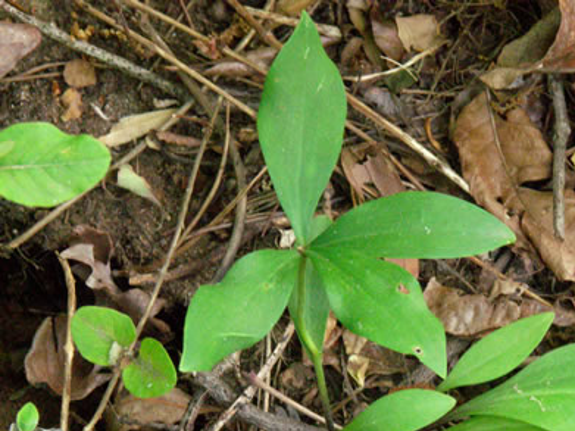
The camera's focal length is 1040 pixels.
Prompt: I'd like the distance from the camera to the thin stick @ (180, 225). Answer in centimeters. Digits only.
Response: 38.4

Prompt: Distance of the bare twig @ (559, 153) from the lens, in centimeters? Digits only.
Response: 41.3

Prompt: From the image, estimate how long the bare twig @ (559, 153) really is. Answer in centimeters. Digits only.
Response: 6.5

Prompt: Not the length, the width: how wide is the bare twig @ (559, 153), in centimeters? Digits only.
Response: 0.5

